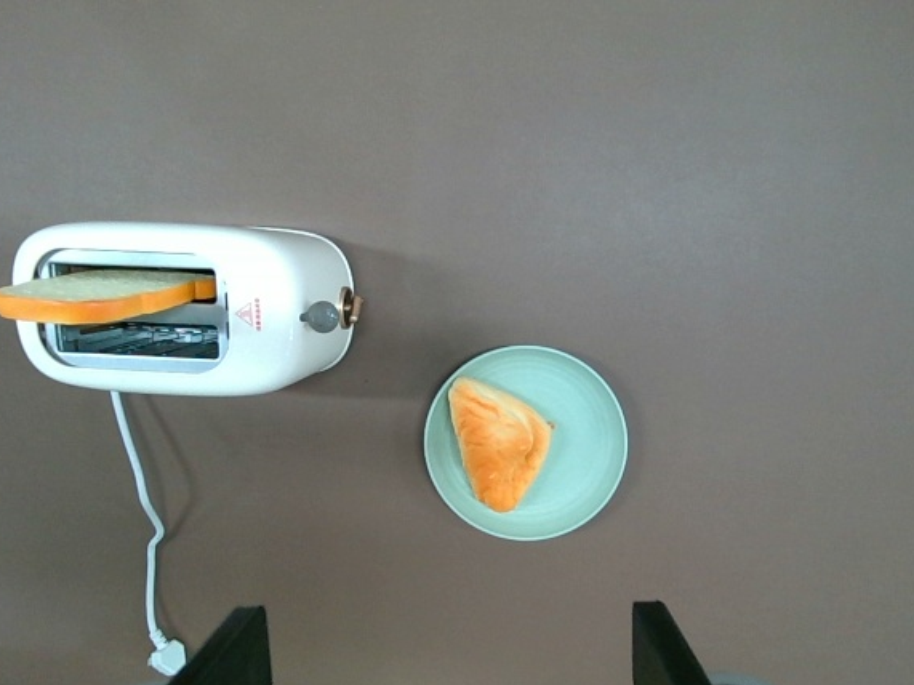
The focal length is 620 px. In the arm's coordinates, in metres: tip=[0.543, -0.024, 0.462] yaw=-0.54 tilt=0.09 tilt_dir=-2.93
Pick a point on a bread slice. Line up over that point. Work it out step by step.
Bread slice: at (96, 293)
Spot straight below the gripper: (518, 350)
Error right in the image ≈ -0.275 m
Error up in the image ≈ 0.071 m
Image right, in the arm's axes = (cos(yaw), sin(yaw)) = (cos(-0.54), sin(-0.54)) = (0.858, -0.514)
Image up, in the arm's axes = (-sin(yaw), cos(yaw)) = (0.514, 0.858)
Move = error right × image right + error up × image up = -0.275 × (0.858, -0.514) + 0.071 × (0.514, 0.858) = (-0.199, 0.202) m
Goal = tip + move = (0.543, -0.024) + (-0.199, 0.202) = (0.344, 0.178) m
Distance to move = √((-0.199)² + 0.202²) = 0.284 m
Lined up before the move (within 0.02 m)? 0.284 ≥ 0.02, so no
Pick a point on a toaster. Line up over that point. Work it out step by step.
Toaster: at (272, 344)
Spot straight below the gripper: (518, 350)
Error right in the image ≈ -0.179 m
Error up in the image ≈ 0.028 m
Image right, in the arm's axes = (cos(yaw), sin(yaw)) = (cos(-0.54), sin(-0.54)) = (0.858, -0.514)
Image up, in the arm's axes = (-sin(yaw), cos(yaw)) = (0.514, 0.858)
Move = error right × image right + error up × image up = -0.179 × (0.858, -0.514) + 0.028 × (0.514, 0.858) = (-0.139, 0.116) m
Goal = tip + move = (0.543, -0.024) + (-0.139, 0.116) = (0.404, 0.092) m
Distance to move = √((-0.139)² + 0.116²) = 0.181 m
Lined up before the move (within 0.02 m)? 0.181 ≥ 0.02, so no
